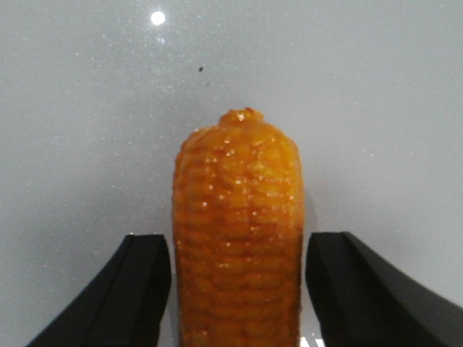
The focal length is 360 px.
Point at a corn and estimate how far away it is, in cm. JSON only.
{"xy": [239, 196], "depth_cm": 10.0}
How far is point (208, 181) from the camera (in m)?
0.104
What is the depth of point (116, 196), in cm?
15.0
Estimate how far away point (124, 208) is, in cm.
14.9
